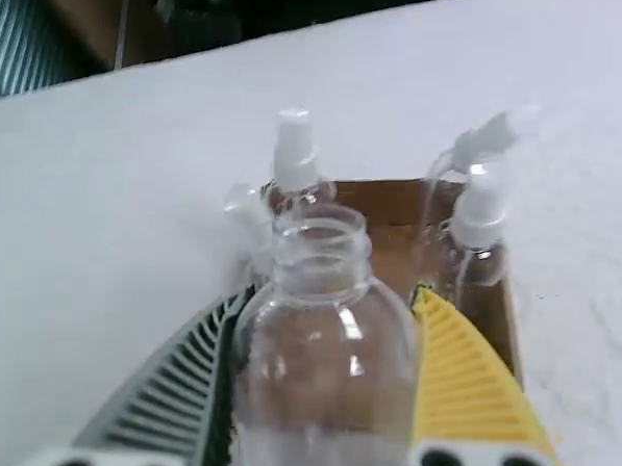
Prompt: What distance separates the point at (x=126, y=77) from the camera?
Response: The point at (x=126, y=77) sits about 399 millimeters away.

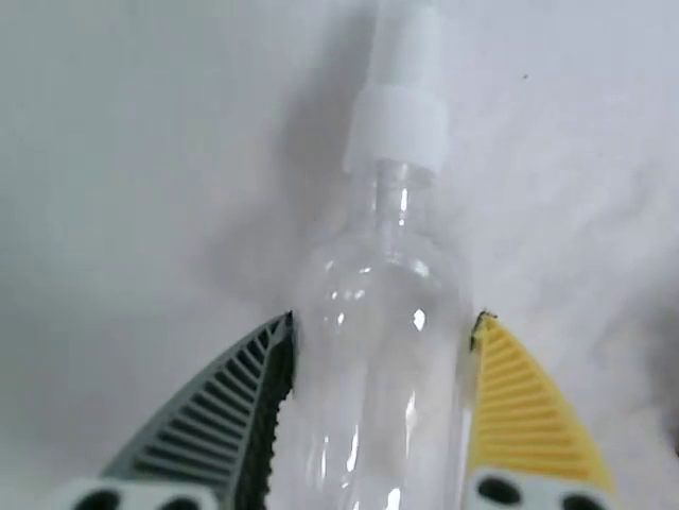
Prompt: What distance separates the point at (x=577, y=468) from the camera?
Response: The point at (x=577, y=468) sits about 78 millimeters away.

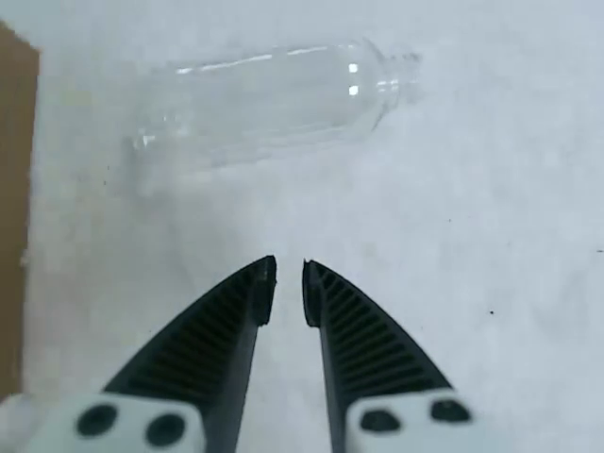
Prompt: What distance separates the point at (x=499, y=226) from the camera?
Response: The point at (x=499, y=226) sits about 185 millimeters away.

